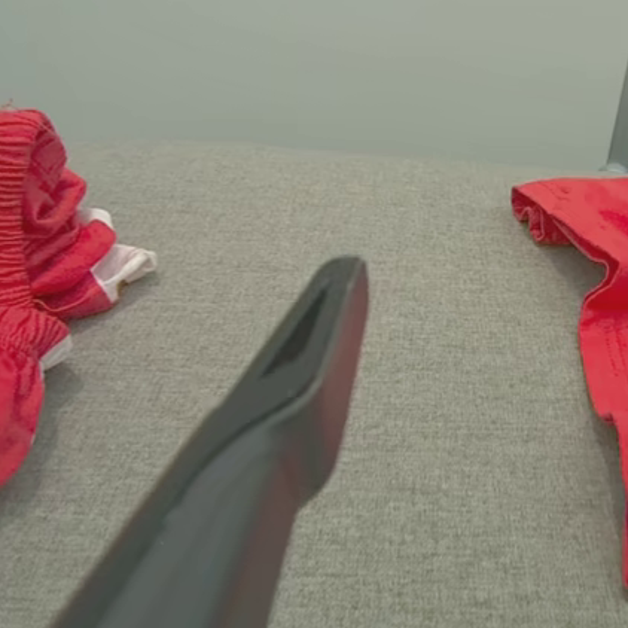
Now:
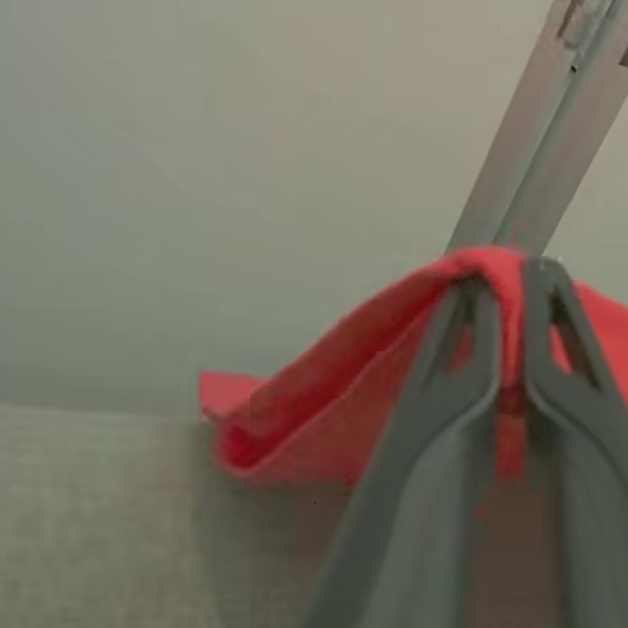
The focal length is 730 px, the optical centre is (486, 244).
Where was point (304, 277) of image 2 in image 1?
[523, 146]
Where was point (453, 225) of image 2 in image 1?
[618, 92]
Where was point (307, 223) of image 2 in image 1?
[519, 107]
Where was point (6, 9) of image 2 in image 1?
[332, 1]
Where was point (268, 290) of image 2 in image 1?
[501, 159]
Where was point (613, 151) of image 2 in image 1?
out of view
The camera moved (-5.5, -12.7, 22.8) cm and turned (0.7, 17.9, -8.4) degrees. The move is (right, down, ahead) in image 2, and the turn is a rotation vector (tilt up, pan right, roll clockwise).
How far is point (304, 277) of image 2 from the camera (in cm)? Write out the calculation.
Match in image 1: (523, 146)
Lens distortion: small
Corrected for the turn = (523, 146) rotated by (-0.7, -17.9, 8.4) degrees = (305, 142)
Shift in y = 142 - 277 = -135 px
Pixels from centre = 142 - 244 = -102 px
Depth = (focal length · move down - pixels from centre · move ahead) / shift = (730 · (-12.7) - (-102) · 22.8) / (-135) = (-9271 - (-2325.6)) / (-135) = -6945.4 / (-135) = 51.4 cm
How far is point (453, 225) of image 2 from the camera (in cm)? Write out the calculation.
Match in image 1: (618, 92)
Lens distortion: small
Corrected for the turn = (618, 92) rotated by (-0.7, -17.9, 8.4) degrees = (409, 107)
Shift in y = 107 - 225 = -118 px
Pixels from centre = 107 - 244 = -137 px
Depth = (focal length · move down - pixels from centre · move ahead) / shift = (730 · (-12.7) - (-137) · 22.8) / (-118) = (-9271 - (-3123.6)) / (-118) = -6147.4 / (-118) = 52.1 cm
